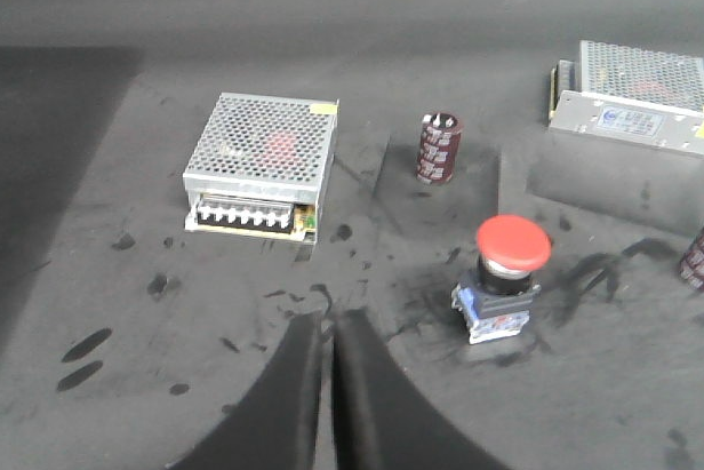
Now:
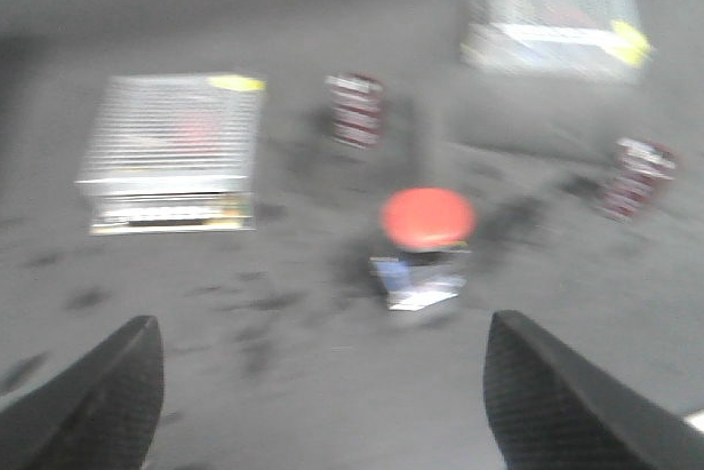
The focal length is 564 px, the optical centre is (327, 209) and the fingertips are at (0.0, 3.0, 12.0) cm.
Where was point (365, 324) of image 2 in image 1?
[426, 349]
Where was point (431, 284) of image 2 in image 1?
[501, 317]
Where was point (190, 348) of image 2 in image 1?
[248, 346]
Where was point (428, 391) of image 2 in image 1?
[488, 427]
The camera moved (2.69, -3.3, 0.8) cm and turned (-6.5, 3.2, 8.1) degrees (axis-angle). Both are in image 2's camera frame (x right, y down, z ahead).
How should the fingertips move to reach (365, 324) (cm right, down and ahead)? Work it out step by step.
Match in image 1: (426, 349)
Lens distortion: small
Without the rotation = (426, 349) rotated by (6.5, -3.2, -8.1) degrees = (406, 269)
Parallax in y = 269 - 324 = -55 px
Pixels from centre = 269 - 209 = 60 px
Depth = (focal length · move down - pixels from centre · move ahead) / parallax = (564 · (-3.3) - 60 · 0.8) / (-55) = (-1861.2 - 48) / (-55) = -1909.2 / (-55) = 34.7 cm
Right of the camera = (x - centre x) · depth / focal length = (365 - 327) · 34.7 / 564 = 2.3 cm
Down from the camera = (y - centre y) · depth / focal length = (324 - 209) · 34.7 / 564 = 7.1 cm
Offset = (right, down, depth) - fingertips = (2.3, 7.1, 34.7) - (0.0, 3.0, 12.0) = (2.3, 4.1, 22.7) cm
Between the fingers? no
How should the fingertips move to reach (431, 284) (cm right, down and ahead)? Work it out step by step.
Match in image 1: (501, 317)
Lens distortion: small
Without the rotation = (501, 317) rotated by (6.5, -3.2, -8.1) degrees = (474, 228)
Parallax in y = 228 - 284 = -56 px
Pixels from centre = 228 - 209 = 19 px
Depth = (focal length · move down - pixels from centre · move ahead) / parallax = (564 · (-3.3) - 19 · 0.8) / (-56) = (-1861.2 - 15.2) / (-56) = -1876.4 / (-56) = 33.5 cm
Right of the camera = (x - centre x) · depth / focal length = (431 - 327) · 33.5 / 564 = 6.2 cm
Down from the camera = (y - centre y) · depth / focal length = (284 - 209) · 33.5 / 564 = 4.5 cm
Offset = (right, down, depth) - fingertips = (6.2, 4.5, 33.5) - (0.0, 3.0, 12.0) = (6.2, 1.5, 21.5) cm
Between the fingers? no
